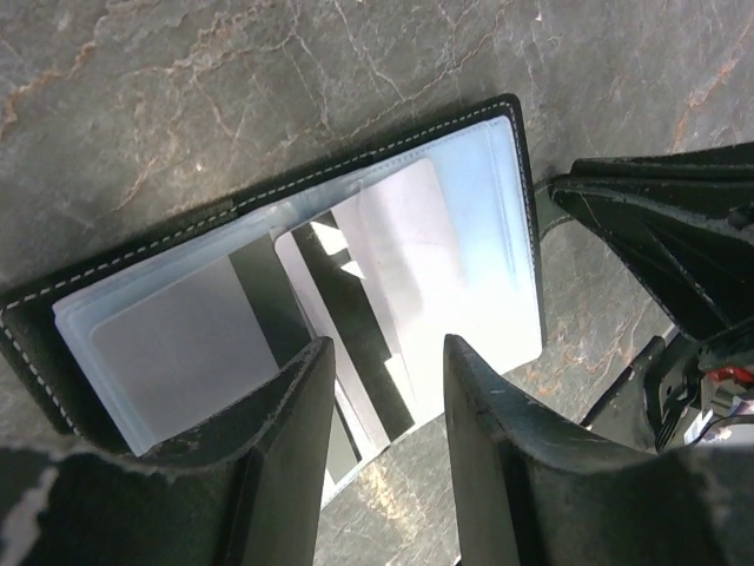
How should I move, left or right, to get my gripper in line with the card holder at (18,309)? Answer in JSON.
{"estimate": "left"}
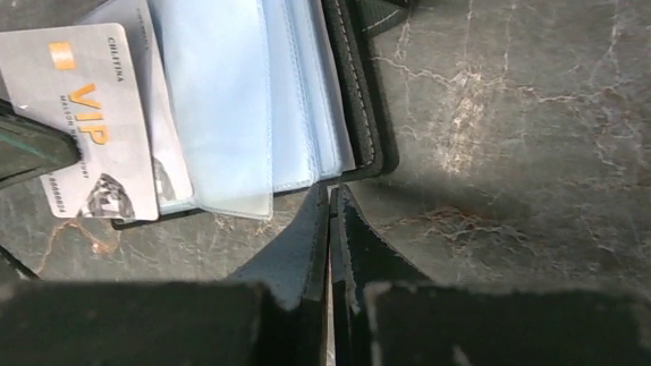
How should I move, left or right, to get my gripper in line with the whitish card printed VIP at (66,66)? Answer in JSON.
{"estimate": "left"}
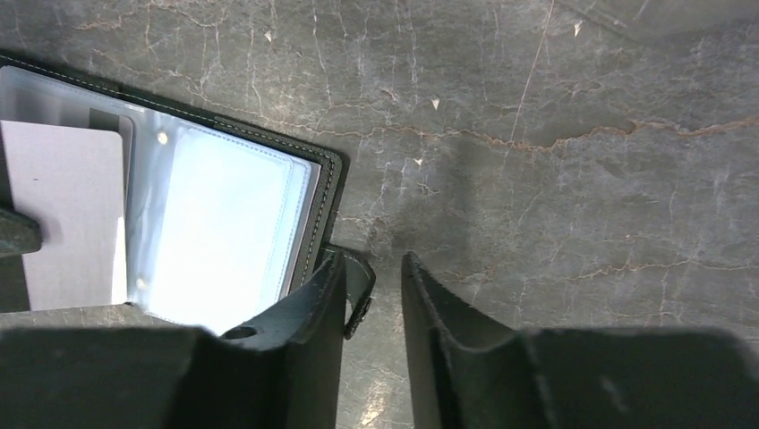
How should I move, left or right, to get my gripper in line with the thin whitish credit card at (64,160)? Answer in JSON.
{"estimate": "left"}
